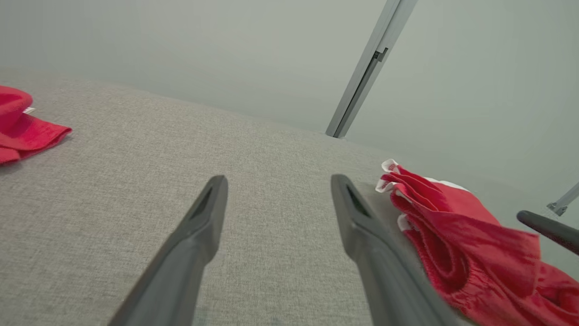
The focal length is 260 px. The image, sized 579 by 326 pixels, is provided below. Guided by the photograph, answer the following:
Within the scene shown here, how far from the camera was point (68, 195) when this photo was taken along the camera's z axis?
7.20 inches

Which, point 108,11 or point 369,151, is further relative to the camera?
point 108,11

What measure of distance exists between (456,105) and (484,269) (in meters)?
0.689

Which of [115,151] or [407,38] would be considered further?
[407,38]

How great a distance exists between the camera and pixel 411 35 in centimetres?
64.1

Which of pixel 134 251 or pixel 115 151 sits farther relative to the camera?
pixel 115 151

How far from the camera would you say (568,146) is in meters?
0.874

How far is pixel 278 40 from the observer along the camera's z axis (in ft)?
1.994

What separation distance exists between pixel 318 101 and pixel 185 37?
35.5cm

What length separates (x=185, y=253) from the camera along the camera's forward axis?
6.9 cm

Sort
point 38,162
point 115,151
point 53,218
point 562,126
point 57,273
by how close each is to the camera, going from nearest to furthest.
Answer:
1. point 57,273
2. point 53,218
3. point 38,162
4. point 115,151
5. point 562,126

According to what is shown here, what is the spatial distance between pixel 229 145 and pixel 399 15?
21.98 inches

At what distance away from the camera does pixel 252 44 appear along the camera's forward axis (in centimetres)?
60.7

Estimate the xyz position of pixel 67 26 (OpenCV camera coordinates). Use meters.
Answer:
(-0.479, -0.295, 0.537)

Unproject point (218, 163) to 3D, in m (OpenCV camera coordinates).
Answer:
(-0.072, 0.000, 0.268)

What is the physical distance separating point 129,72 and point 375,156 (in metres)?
0.587

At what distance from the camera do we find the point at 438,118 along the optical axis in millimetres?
777

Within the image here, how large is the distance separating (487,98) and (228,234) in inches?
34.02

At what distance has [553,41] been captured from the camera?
66.7 cm

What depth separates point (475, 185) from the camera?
1.562 ft

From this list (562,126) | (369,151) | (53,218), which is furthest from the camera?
(562,126)

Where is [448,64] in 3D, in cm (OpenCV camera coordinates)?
(42.0, -26.0, 68.8)

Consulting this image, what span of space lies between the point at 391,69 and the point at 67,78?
2.213ft
